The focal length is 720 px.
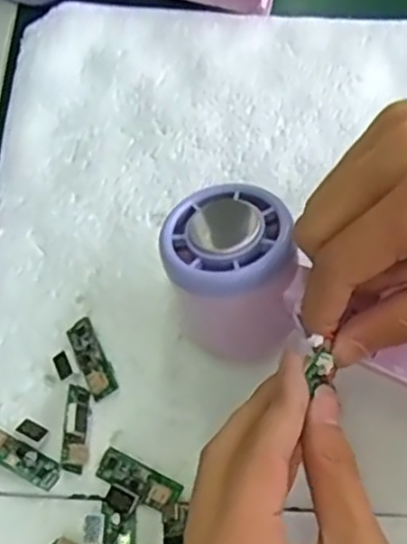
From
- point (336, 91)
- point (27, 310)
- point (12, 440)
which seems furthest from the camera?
point (336, 91)

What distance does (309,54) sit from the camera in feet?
1.329

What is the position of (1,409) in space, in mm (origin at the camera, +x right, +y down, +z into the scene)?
(-91, 63, 332)

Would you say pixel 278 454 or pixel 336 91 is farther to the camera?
pixel 336 91

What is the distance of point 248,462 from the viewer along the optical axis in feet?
0.787

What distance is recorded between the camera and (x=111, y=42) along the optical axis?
1.366 feet

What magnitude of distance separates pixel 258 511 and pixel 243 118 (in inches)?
8.91

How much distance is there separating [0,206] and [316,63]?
0.606 ft

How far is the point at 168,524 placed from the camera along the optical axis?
29.8 cm

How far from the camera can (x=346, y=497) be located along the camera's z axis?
241 millimetres

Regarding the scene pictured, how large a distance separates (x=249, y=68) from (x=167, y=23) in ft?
0.183

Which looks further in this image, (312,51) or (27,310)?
(312,51)

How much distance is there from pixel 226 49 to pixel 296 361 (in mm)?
214

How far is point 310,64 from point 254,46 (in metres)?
0.033

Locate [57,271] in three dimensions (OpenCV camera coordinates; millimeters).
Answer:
(-70, 1, 359)

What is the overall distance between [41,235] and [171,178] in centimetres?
7.1

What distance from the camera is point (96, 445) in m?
0.322

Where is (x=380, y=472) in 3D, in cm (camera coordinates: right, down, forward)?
(7.9, 8.9, 30.7)

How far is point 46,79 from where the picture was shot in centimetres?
41.0

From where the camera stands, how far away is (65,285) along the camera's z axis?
0.356 metres

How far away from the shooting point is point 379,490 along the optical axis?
0.998ft

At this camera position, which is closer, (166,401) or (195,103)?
(166,401)

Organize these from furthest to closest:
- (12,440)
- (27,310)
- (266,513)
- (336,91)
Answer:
(336,91) → (27,310) → (12,440) → (266,513)
